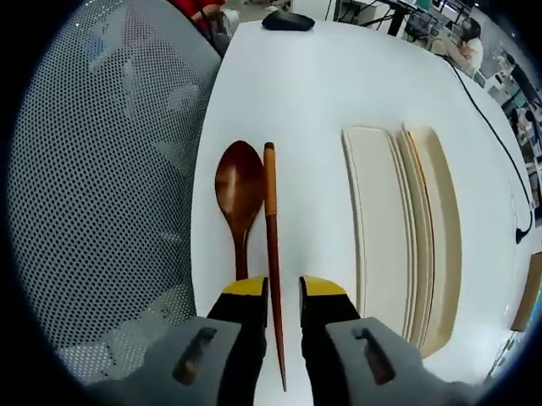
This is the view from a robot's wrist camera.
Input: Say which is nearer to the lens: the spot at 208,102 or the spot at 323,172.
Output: The spot at 323,172
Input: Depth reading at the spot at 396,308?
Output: 4.3 inches
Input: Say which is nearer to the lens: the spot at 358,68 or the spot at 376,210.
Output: The spot at 376,210
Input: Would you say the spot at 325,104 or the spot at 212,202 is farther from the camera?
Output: The spot at 325,104
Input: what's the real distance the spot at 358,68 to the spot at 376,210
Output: 7.8 inches
